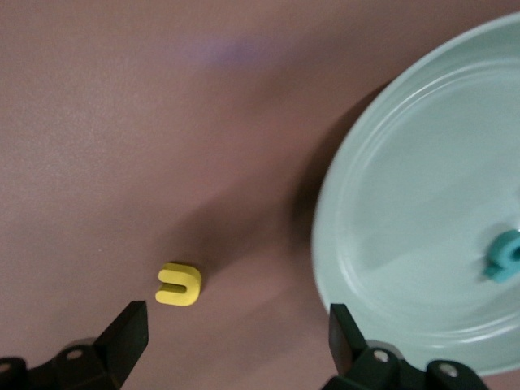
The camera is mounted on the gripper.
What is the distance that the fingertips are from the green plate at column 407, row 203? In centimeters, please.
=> 10.8 centimeters
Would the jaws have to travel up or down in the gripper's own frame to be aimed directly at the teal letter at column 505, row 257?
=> Up
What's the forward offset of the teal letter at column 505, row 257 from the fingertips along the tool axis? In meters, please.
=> 0.022 meters
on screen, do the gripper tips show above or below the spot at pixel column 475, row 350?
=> Above
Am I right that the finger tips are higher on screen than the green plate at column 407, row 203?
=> No
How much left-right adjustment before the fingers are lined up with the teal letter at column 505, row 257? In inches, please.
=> Right 6.1 inches
